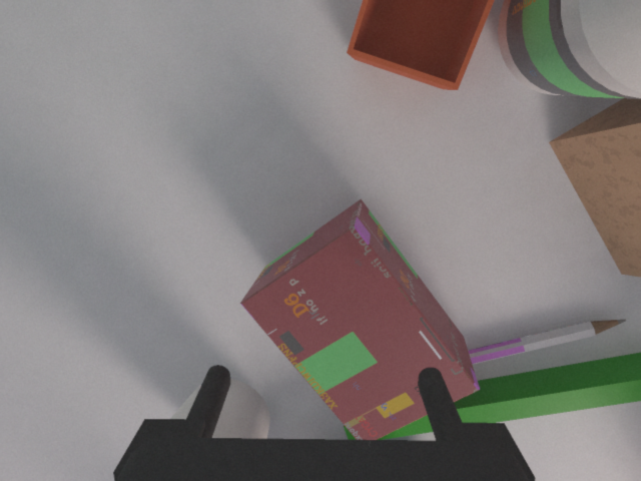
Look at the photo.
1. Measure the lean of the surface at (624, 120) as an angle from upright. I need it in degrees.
0°
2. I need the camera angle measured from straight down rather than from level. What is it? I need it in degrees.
21°
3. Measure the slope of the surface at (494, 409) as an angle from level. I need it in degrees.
0°
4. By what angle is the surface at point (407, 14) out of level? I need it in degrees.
0°
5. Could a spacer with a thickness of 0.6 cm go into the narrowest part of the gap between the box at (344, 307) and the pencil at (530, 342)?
no
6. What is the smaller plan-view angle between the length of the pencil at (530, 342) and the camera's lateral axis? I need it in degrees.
22°
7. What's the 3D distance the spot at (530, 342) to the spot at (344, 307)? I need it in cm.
11.1 cm
